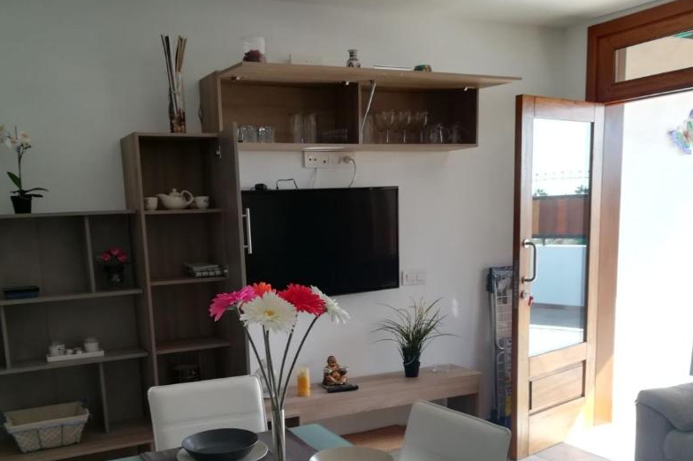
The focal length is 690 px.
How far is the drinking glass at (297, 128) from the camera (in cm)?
369.5
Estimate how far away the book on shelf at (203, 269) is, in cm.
339.5
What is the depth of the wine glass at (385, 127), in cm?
393.8
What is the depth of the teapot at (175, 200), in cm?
333.8
